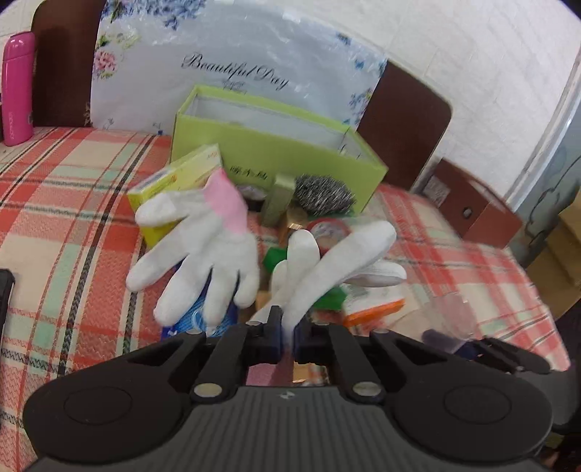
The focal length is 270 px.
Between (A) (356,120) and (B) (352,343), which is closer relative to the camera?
(B) (352,343)

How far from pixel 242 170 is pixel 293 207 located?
0.08m

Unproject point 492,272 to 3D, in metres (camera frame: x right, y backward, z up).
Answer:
(0.464, -0.475, -0.060)

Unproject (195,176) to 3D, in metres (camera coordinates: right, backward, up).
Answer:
(-0.087, -0.244, 0.066)

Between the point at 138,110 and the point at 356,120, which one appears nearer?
the point at 138,110

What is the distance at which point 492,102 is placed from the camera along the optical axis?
0.46m

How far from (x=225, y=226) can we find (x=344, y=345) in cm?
19.1

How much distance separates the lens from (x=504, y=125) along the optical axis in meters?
0.51

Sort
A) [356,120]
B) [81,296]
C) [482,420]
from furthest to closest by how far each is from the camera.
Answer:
[356,120], [81,296], [482,420]

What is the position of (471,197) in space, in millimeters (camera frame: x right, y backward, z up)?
(393, -468, 102)

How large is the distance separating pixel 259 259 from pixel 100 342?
167 mm

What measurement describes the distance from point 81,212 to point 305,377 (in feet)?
0.88

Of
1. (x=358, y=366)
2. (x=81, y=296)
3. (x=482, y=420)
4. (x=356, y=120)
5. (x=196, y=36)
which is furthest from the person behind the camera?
(x=356, y=120)

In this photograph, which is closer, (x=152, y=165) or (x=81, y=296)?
(x=81, y=296)

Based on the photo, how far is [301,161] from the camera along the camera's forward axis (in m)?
0.31

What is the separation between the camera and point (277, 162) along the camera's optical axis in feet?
1.02

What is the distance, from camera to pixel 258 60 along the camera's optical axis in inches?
13.45

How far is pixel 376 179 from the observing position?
0.35m

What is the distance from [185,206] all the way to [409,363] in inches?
7.86

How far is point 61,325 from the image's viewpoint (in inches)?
5.72

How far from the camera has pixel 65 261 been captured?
180 millimetres

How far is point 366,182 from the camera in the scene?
1.147 ft

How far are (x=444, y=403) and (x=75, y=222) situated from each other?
30.3cm
